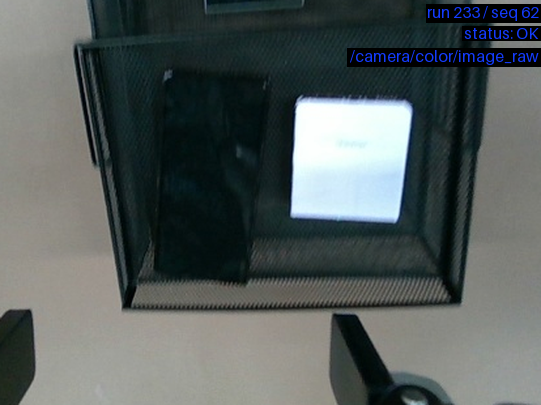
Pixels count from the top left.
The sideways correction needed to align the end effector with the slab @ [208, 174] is 0.5 cm to the right.
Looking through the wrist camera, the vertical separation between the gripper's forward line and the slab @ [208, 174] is 1.5 cm up.
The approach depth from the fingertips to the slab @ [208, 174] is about 19.4 cm.
